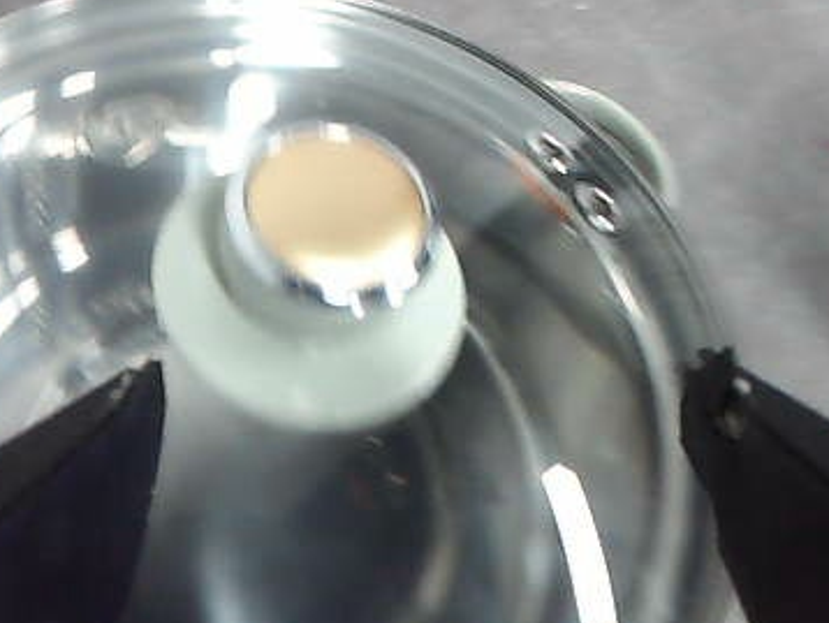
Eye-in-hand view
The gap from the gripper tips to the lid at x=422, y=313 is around 10cm.
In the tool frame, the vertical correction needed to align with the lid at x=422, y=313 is 4cm down.
